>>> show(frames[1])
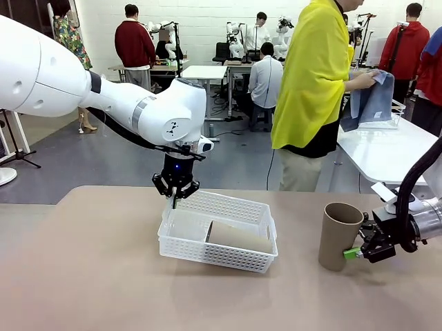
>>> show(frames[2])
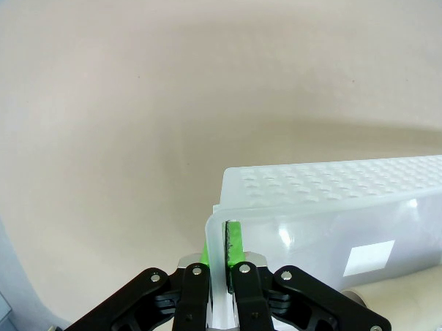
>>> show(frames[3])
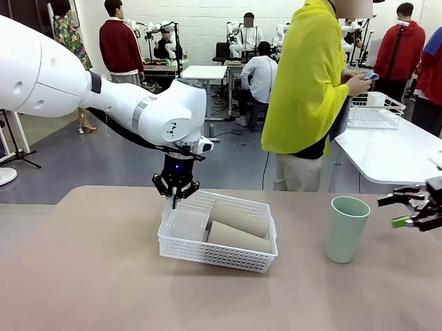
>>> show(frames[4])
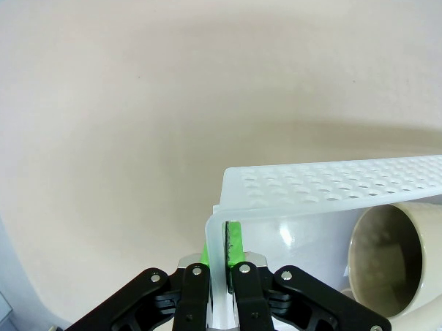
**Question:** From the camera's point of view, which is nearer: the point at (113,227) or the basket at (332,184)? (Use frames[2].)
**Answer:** the basket at (332,184)

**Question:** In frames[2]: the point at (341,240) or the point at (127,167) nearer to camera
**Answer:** the point at (341,240)

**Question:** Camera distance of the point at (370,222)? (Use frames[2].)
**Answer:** 20.2 centimeters

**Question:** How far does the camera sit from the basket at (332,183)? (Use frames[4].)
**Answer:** 12.5 centimeters

